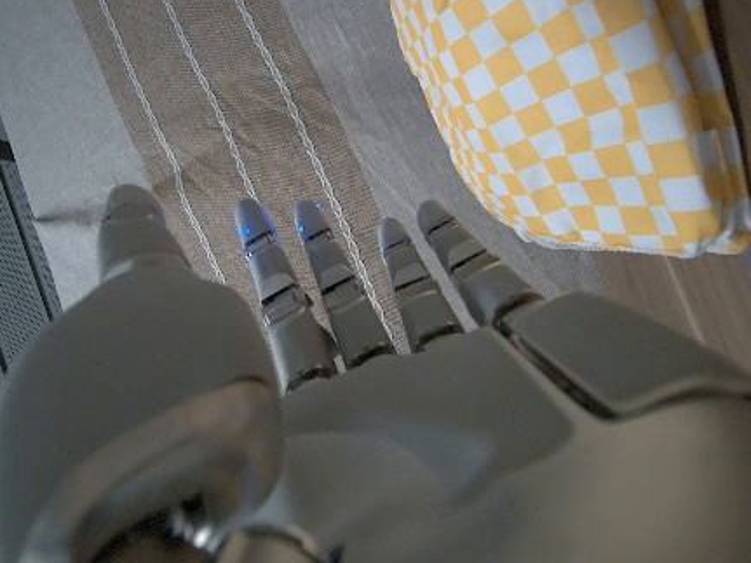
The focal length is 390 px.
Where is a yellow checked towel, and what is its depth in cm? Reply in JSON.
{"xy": [551, 25], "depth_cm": 21.8}
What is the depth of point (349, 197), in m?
0.551
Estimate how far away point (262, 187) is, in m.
0.584
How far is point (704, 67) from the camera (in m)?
0.193
